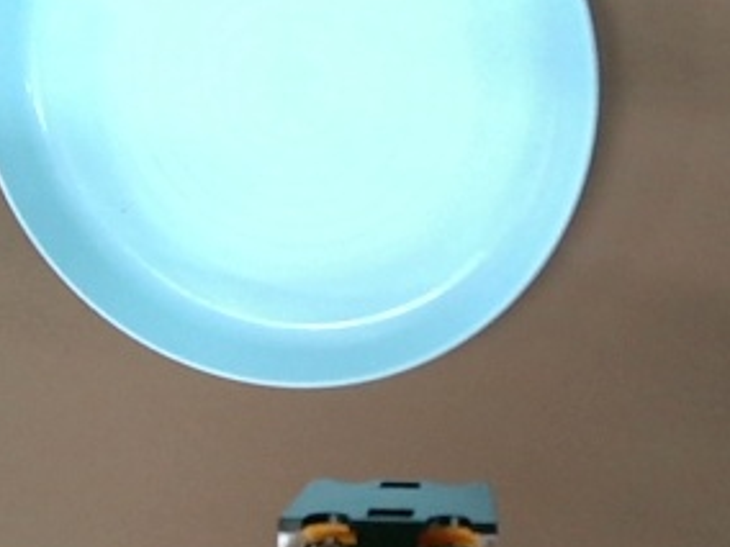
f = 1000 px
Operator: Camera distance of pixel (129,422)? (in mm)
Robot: about 363 mm
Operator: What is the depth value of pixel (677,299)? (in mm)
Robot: about 320 mm
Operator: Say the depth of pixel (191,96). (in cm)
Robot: about 31.6 cm
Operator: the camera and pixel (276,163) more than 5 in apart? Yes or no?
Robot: yes
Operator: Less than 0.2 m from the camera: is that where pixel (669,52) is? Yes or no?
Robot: no
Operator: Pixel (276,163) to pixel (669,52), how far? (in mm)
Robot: about 126 mm
